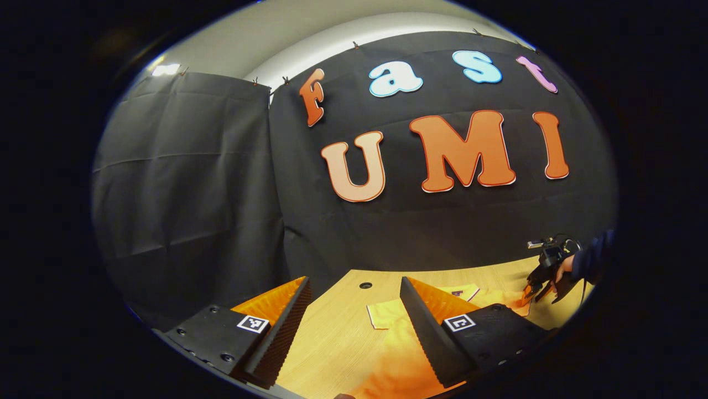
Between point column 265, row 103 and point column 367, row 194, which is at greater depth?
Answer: point column 265, row 103
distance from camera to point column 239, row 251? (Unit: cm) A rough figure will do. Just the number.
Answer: 68
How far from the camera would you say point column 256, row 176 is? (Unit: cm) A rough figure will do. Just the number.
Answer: 85
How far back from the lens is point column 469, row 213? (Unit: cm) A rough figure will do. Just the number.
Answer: 59
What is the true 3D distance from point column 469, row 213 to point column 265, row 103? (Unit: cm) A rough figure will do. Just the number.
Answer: 136
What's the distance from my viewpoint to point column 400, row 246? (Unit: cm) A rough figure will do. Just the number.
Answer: 73
